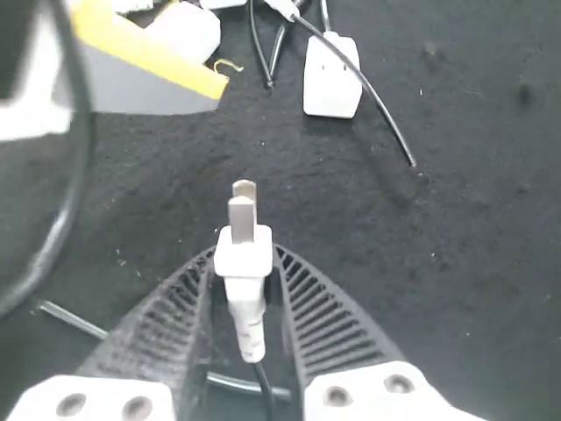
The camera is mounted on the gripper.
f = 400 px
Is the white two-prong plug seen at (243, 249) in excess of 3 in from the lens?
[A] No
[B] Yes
B
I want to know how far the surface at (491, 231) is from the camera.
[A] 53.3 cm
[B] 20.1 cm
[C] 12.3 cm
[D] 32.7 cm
B
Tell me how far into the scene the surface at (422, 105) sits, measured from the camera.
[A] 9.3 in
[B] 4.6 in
A
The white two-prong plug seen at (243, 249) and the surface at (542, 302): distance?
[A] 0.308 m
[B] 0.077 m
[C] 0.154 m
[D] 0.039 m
C
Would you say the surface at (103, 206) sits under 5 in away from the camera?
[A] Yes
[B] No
B
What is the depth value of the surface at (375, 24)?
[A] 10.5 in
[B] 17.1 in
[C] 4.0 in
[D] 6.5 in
A
